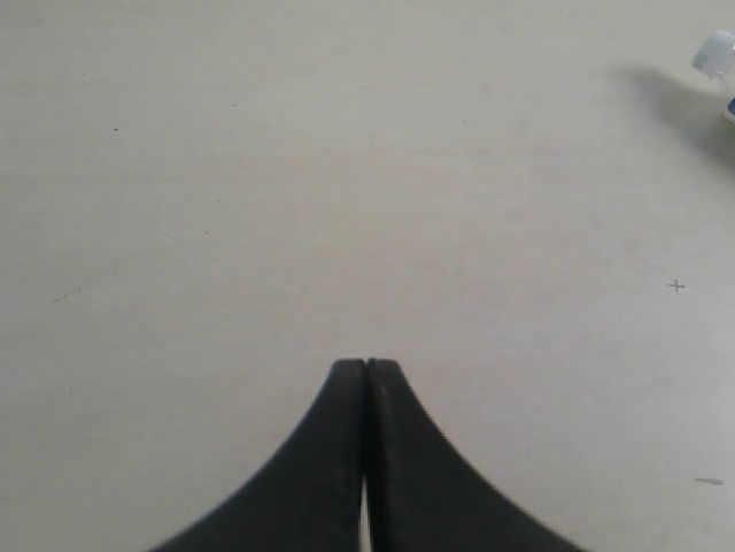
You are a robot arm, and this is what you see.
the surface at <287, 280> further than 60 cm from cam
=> Nope
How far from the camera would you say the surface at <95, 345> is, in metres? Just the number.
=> 0.257
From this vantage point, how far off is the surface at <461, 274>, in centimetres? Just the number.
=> 30.6
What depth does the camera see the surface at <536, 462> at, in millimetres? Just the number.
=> 253
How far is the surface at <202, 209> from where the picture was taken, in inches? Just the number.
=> 12.1
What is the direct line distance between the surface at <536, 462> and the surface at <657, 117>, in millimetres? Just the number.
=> 277
